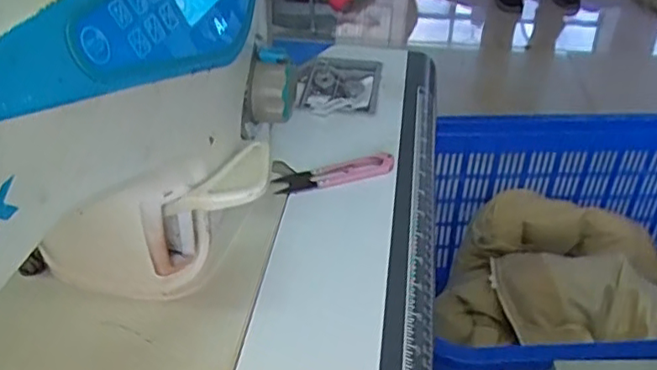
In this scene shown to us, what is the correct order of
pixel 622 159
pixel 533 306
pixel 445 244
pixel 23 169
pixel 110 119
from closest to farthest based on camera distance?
pixel 23 169, pixel 110 119, pixel 533 306, pixel 622 159, pixel 445 244

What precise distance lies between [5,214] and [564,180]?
1169 millimetres

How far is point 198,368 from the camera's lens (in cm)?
36.0

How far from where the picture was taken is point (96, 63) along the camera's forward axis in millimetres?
230

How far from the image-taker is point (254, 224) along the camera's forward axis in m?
0.458

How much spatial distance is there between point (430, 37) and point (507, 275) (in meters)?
1.710

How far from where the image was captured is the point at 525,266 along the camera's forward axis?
1085mm

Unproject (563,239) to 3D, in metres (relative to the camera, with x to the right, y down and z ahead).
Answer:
(0.465, 0.107, 1.230)

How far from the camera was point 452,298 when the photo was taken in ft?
3.595

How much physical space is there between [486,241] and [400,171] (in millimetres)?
729

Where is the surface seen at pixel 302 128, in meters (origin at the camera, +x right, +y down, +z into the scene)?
(-0.025, -0.053, 0.586)

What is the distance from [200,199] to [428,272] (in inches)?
7.19

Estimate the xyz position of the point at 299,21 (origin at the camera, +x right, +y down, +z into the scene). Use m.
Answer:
(-0.117, -0.659, 2.505)

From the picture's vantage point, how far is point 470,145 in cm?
117.1

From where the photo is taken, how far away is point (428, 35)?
2558 millimetres

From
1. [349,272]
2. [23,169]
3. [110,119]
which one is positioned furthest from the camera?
[349,272]

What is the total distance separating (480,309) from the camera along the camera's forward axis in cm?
107.7

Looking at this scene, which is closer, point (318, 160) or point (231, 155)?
point (231, 155)

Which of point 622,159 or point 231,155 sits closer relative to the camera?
point 231,155

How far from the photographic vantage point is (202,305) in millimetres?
393

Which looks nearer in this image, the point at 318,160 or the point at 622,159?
the point at 318,160

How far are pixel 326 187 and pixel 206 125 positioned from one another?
183 millimetres

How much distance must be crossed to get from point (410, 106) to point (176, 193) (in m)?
0.347
